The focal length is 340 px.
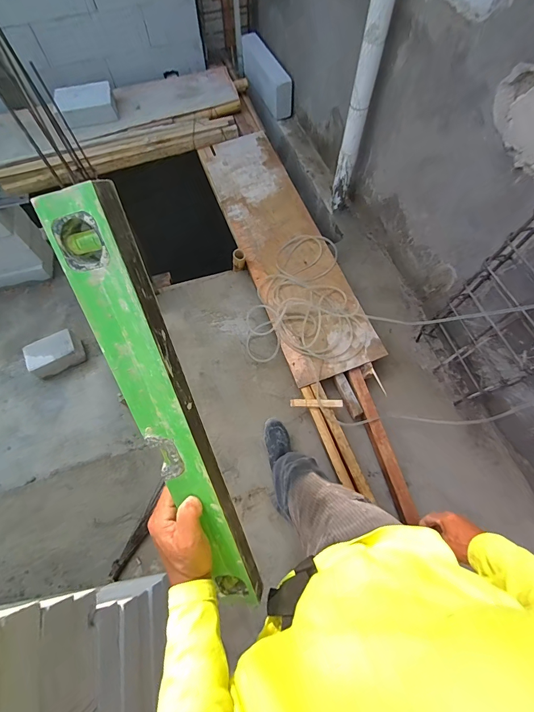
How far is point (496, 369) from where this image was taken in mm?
1207

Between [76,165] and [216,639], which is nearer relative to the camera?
[216,639]

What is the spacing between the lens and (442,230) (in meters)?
1.278

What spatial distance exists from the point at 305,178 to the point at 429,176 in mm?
976

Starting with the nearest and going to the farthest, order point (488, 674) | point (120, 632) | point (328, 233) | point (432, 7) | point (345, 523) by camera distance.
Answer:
point (488, 674) → point (345, 523) → point (120, 632) → point (432, 7) → point (328, 233)

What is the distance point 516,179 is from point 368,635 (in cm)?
115.6

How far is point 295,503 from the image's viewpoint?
2.448 feet

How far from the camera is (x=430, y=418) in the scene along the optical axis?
4.616ft

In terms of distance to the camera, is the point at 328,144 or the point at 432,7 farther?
the point at 328,144

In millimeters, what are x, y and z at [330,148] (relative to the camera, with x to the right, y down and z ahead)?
(370, -1202, 1953)

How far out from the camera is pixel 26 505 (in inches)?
50.86

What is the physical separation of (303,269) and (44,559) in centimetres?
155.2

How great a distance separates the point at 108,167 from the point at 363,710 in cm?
231.9

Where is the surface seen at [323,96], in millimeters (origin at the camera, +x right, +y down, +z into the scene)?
(310, -1425, 1850)

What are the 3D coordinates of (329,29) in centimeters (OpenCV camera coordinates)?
(30.8, -161.5, 166.9)

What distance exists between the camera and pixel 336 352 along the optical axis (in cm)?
140.1

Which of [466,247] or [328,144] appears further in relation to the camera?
[328,144]

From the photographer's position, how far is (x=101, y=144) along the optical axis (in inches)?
78.08

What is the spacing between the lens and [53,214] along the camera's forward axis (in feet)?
0.834

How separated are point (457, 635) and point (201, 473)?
0.242m

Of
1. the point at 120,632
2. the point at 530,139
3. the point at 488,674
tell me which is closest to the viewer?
the point at 488,674

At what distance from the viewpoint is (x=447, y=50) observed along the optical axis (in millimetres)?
1027

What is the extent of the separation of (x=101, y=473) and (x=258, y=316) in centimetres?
92.7
